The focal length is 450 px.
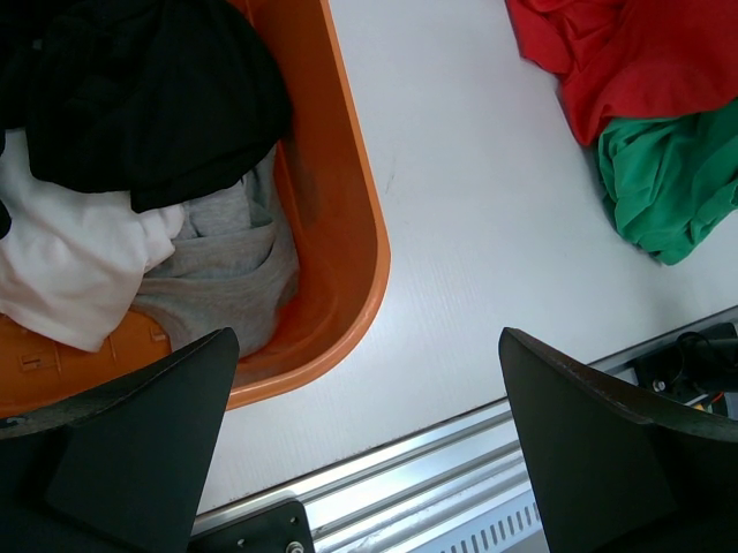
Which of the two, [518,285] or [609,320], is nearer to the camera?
[518,285]

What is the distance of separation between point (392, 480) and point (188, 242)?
259mm

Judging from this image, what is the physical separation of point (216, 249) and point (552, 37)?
19.39 inches

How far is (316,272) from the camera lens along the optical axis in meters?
0.315

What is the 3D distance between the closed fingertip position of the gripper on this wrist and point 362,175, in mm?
116

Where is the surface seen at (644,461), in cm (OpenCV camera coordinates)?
(4.3, 2.8, 7.1)

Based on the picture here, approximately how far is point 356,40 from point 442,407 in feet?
1.212

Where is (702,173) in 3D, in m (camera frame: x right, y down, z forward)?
(0.372, -0.124, 0.502)

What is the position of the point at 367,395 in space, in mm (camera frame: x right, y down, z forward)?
(-4, 98, 395)

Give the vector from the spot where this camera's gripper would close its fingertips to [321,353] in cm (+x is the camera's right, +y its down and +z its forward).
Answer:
(-2.2, 1.6, 6.7)

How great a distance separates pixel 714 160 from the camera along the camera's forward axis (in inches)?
19.23

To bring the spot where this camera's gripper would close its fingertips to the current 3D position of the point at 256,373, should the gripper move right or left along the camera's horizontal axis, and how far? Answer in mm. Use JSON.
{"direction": "left", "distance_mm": 56}

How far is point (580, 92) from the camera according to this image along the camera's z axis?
544 mm

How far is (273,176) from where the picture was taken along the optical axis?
34.0 cm

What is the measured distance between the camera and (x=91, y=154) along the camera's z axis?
0.230m

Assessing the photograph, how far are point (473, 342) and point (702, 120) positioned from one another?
1.213 feet

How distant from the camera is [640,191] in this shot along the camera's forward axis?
0.515 meters

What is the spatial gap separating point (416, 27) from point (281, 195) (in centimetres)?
28.2

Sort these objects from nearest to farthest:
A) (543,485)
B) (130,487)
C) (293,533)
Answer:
(130,487) < (543,485) < (293,533)

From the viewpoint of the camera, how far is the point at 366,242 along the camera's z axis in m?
0.246

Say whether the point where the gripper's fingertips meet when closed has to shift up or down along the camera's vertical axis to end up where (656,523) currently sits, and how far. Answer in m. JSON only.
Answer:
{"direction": "down", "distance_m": 0.020}

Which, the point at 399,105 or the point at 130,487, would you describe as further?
the point at 399,105

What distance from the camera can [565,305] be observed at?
19.85 inches

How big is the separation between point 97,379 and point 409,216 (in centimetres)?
29.3

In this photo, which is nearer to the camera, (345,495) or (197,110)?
(197,110)

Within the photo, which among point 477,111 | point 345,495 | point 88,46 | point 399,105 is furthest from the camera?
point 477,111

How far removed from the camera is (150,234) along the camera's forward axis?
26.0 centimetres
